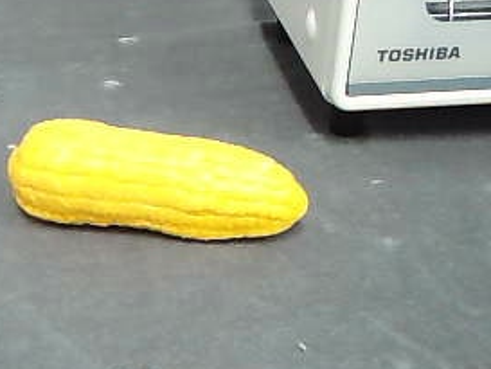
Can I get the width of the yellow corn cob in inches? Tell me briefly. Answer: 1.7 inches wide.
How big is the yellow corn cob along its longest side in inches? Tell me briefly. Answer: About 5.3 inches.
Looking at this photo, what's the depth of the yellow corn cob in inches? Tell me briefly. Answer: 14.0 inches or so.
